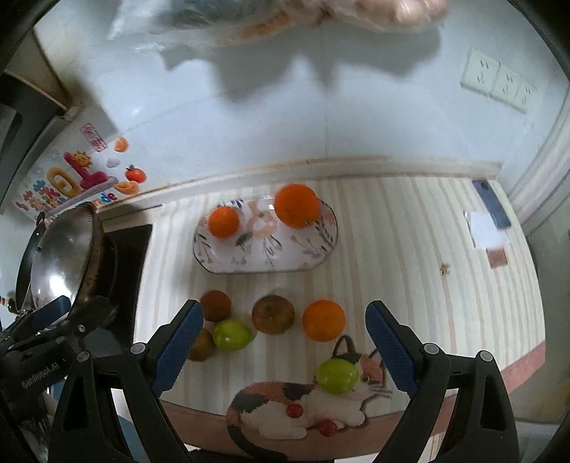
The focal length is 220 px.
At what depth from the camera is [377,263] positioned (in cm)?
37.2

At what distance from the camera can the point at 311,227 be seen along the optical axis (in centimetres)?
41.5

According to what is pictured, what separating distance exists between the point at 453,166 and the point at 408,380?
0.567 m

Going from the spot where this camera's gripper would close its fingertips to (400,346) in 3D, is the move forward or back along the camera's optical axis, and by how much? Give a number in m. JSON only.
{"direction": "back", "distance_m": 0.058}

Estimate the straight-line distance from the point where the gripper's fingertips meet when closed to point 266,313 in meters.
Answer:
0.194

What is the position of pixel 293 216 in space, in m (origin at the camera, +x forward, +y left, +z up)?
(0.366, -0.017, 0.044)

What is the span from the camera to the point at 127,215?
53.9 cm

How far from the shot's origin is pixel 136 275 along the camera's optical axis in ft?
1.419

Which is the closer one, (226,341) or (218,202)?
(226,341)

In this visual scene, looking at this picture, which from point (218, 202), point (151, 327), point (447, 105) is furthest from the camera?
point (218, 202)

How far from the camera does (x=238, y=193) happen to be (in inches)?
19.36

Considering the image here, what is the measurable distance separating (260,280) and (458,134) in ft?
1.757

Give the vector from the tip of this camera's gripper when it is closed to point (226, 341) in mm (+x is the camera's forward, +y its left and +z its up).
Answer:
(177, 88, -116)

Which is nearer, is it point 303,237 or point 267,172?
point 303,237

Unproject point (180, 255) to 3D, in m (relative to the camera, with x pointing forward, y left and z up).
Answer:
(0.443, 0.224, -0.028)

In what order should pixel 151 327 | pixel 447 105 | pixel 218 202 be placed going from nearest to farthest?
pixel 447 105
pixel 151 327
pixel 218 202

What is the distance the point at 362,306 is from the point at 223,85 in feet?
1.411

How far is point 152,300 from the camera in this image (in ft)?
1.326

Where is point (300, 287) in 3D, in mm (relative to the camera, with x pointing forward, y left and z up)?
(375, -30, -78)

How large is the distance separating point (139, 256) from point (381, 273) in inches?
21.13

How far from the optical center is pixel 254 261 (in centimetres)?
40.1

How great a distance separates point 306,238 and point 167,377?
0.357 metres

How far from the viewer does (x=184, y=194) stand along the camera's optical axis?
0.502 meters

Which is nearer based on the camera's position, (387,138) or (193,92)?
(193,92)

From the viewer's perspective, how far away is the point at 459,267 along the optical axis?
1.099 ft

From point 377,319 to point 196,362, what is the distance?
1.196 feet

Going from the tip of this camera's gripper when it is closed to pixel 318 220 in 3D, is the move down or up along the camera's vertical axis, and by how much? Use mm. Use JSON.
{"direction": "up", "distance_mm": 78}
